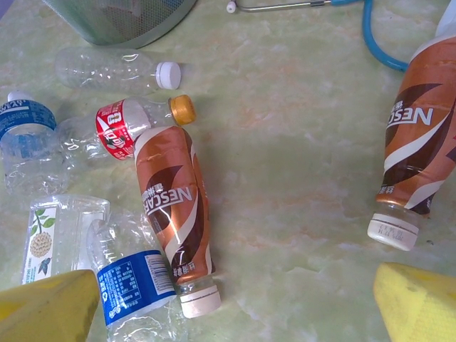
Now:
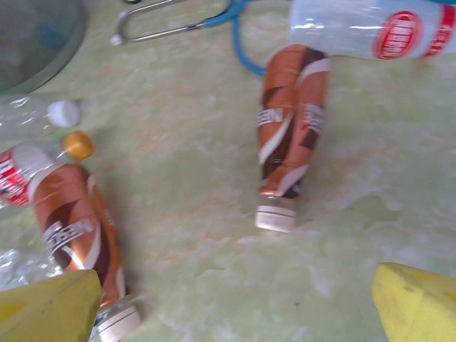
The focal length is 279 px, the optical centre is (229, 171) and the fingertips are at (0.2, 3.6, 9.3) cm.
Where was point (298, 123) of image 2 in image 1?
[451, 130]
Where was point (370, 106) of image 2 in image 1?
out of view
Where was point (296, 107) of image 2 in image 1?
[450, 110]
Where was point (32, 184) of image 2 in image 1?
[139, 140]
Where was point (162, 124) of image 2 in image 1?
[267, 103]
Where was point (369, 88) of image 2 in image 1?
out of view
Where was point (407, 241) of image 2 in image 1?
out of view
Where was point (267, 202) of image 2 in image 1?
[387, 211]
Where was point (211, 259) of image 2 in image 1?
[305, 257]
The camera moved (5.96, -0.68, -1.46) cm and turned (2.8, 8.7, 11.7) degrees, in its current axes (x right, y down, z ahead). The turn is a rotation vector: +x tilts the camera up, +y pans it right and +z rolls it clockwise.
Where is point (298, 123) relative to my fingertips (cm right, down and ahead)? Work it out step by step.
Same point in image 1: (451, 130)
Lens distortion: small
Corrected for the turn = (451, 130) rotated by (-2.8, -8.7, -11.7) degrees = (378, 112)
Shift in x = 378 - 298 = 80 px
Pixels from centre = 378 - 229 = 149 px
Depth = (focal length * move right - pixels from centre * move ahead) / shift = (279 * 5.96 - 149 * (-1.46)) / 80 = (1662.84 - (-217.54)) / 80 = 1880.38 / 80 = 23.5 cm
Right of the camera = (x - centre x) * depth / focal length = (298 - 229) * 23.5 / 279 = 5.8 cm
Down from the camera = (y - centre y) * depth / focal length = (123 - 171) * 23.5 / 279 = -4.0 cm
From the fingertips = (right, down, depth) - fingertips = (5.8, -4.0, 23.5) - (0.2, 3.6, 9.3) = (5.6, -7.6, 14.2) cm
Would closing now pinch that exact spot? no
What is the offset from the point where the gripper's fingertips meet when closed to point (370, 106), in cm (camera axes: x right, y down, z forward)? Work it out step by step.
Same point in image 1: out of view, so can't triangulate
Estimated depth ~ 27.7 cm
Right of the camera ~ 14.2 cm
Down from the camera ~ -6.5 cm
From the fingertips = (right, down, depth) - fingertips = (14.2, -6.5, 27.7) - (0.2, 3.6, 9.3) = (14.0, -10.1, 18.4) cm
Would closing now pinch that exact spot? no
